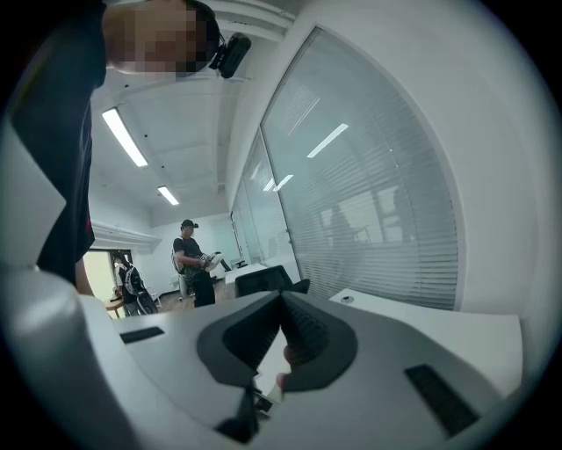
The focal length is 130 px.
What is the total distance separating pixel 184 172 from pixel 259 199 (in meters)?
2.952

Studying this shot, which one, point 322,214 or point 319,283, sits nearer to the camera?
point 322,214

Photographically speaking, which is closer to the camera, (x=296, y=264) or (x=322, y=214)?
(x=322, y=214)

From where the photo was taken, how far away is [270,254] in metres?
1.759

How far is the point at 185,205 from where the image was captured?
13.313 feet

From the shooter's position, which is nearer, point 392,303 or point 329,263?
point 392,303

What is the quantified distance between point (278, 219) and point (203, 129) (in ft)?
8.278

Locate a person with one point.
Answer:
[189, 259]

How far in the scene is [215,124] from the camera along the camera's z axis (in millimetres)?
1881

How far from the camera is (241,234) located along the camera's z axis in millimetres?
3627

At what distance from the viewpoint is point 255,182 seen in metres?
1.730

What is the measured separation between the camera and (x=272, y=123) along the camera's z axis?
1035 mm

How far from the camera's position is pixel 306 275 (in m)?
1.086

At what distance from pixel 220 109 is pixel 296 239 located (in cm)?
246.0

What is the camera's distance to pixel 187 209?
4069mm

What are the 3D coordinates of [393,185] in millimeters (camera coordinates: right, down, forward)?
(421, -151, 406)

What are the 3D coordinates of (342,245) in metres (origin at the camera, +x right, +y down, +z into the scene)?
(0.331, 0.112, 0.692)

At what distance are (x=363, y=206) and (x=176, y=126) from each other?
10.255ft
